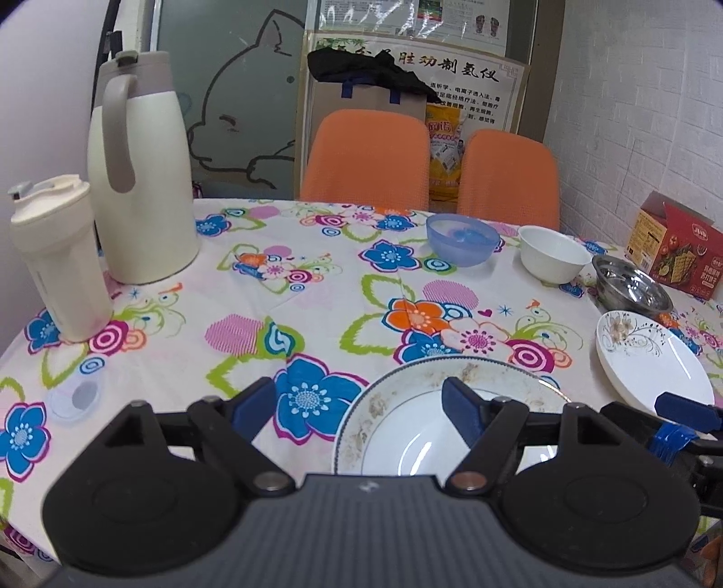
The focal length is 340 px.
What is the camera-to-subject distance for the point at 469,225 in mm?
458

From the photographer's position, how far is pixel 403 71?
106.3 centimetres

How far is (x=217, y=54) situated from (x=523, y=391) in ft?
5.427

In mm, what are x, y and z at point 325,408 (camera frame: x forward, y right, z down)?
(229, -34, 76)

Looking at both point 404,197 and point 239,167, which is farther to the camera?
point 239,167

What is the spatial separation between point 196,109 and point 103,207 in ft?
4.483

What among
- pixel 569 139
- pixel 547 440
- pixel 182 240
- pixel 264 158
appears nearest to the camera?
pixel 547 440

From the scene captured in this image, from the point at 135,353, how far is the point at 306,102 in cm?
127.3

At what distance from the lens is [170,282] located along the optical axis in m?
0.330

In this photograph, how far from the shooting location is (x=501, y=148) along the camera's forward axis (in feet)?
3.044

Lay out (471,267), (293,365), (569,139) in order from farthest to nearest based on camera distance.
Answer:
(569,139)
(471,267)
(293,365)

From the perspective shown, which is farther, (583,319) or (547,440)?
(583,319)

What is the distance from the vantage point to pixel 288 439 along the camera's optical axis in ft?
0.668

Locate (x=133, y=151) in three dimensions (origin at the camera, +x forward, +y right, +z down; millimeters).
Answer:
(238, -229, -143)

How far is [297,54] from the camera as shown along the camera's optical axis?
3.660 ft

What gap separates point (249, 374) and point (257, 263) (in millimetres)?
175

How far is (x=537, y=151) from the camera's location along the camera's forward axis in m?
0.938

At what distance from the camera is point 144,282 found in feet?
1.045

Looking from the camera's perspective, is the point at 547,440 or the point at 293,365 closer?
the point at 547,440

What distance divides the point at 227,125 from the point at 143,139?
1310 millimetres

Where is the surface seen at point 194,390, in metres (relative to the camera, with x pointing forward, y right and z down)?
(0.222, -0.135, 0.067)

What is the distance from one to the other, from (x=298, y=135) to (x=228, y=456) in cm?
145.2

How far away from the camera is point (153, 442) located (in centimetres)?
6.7
